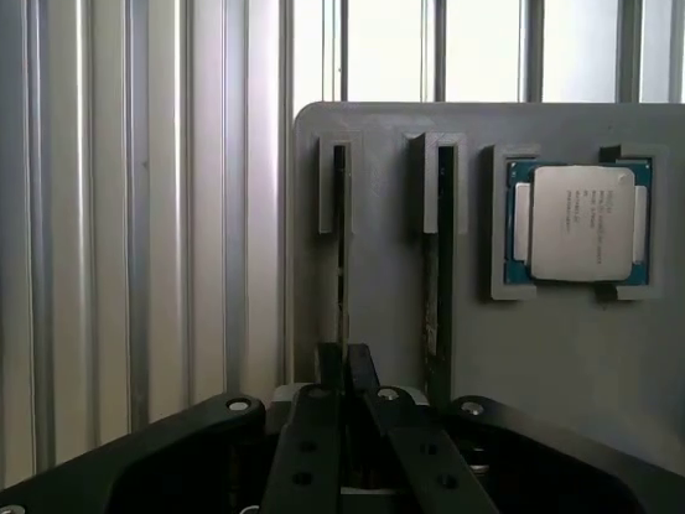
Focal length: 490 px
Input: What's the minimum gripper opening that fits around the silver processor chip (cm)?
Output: 3.7 cm.
